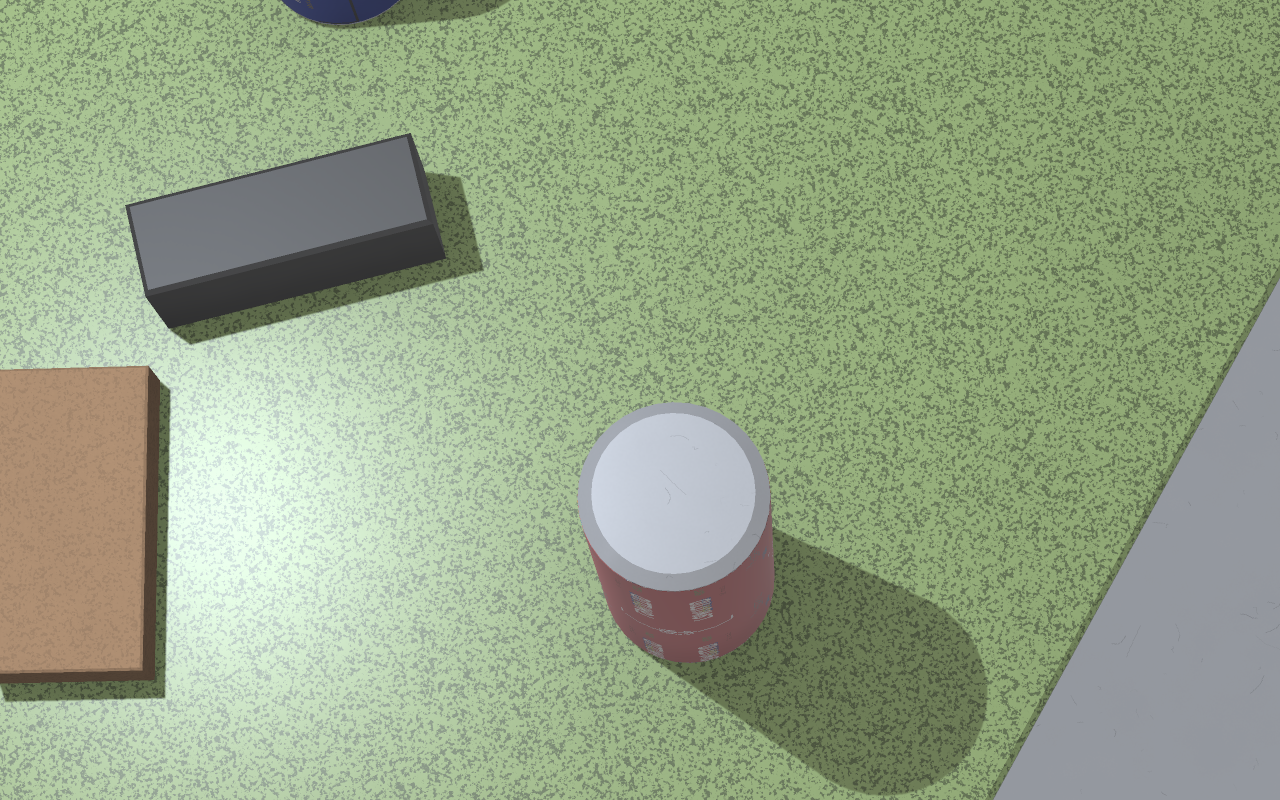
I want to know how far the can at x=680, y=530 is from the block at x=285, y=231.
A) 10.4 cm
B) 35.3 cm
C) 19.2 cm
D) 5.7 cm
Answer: C)
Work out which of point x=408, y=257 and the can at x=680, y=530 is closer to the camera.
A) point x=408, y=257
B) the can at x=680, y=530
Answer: B)
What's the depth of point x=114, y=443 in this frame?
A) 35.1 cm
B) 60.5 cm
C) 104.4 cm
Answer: C)
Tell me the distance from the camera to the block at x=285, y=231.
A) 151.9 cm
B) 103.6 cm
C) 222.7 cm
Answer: B)
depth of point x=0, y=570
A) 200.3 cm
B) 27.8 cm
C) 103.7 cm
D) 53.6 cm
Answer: C)
